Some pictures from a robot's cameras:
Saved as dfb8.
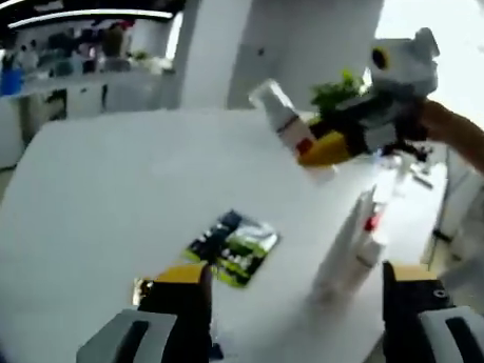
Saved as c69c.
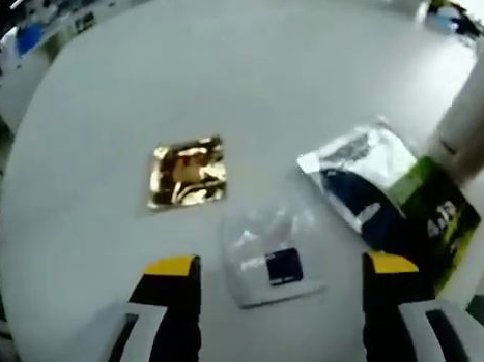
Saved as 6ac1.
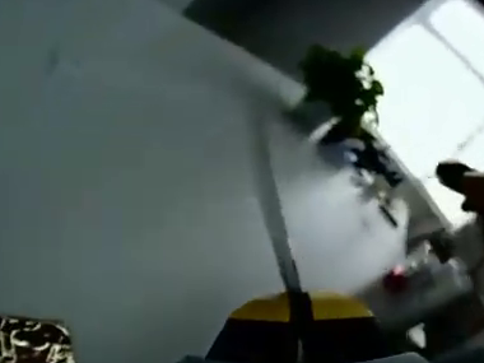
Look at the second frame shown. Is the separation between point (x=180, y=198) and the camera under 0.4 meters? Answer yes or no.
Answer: Yes.
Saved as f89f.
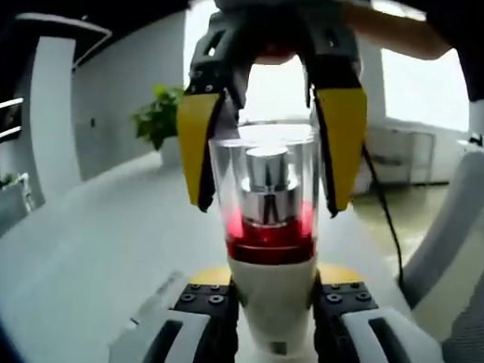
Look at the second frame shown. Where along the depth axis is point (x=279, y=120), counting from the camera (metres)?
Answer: Close to 0.197 meters.
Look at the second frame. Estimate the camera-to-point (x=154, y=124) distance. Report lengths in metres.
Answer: About 0.211 meters.
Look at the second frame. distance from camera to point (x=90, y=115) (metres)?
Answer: Somewhere near 0.238 meters.
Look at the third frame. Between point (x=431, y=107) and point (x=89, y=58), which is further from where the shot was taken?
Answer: point (x=431, y=107)
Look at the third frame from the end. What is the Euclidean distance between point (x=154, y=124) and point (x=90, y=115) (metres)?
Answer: 0.122 meters
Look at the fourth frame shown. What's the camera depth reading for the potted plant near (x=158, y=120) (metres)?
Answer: That's 0.745 meters.
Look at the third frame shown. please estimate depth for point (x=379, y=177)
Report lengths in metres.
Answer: I'd estimate 0.953 meters.
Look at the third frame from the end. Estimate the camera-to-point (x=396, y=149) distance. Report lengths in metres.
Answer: Roughly 0.166 meters from the viewpoint.
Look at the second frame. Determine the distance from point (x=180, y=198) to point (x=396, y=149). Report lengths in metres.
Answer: Somewhere around 0.193 meters.
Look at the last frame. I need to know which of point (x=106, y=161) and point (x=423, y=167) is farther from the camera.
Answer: My answer is point (x=106, y=161).
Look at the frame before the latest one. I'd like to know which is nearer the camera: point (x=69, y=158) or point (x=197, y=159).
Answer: It looks like point (x=69, y=158) is nearer.
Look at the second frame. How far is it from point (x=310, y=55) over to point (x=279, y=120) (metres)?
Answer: About 0.145 meters.
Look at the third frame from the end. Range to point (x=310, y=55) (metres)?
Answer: It's roughly 0.259 meters from the lens.
